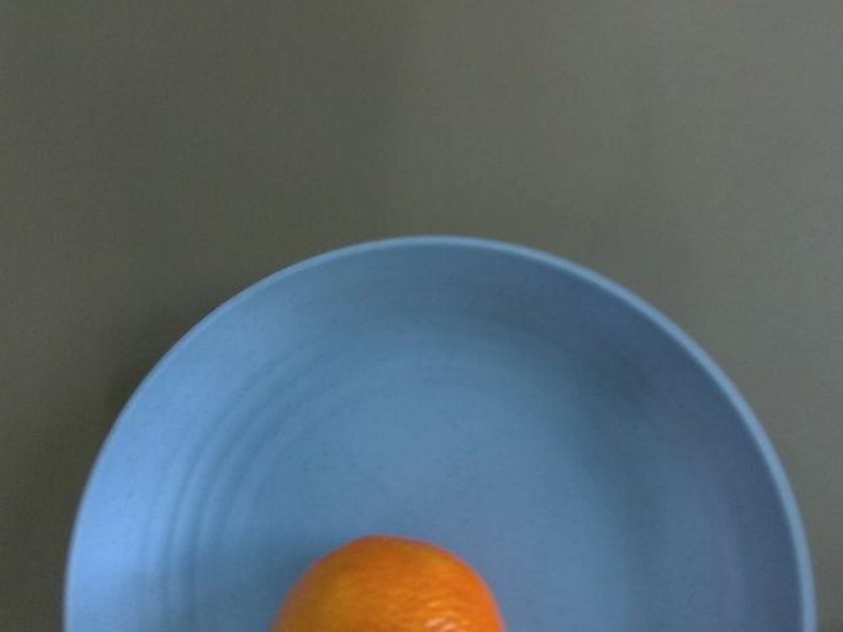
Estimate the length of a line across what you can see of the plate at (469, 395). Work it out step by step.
True size: about 20.3 cm
Opposite edges: (109, 434), (763, 434)
Size in pixels = 763 - 109 = 654 px
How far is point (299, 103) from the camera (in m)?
0.227
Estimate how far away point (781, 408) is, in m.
0.205
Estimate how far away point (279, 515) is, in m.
0.215
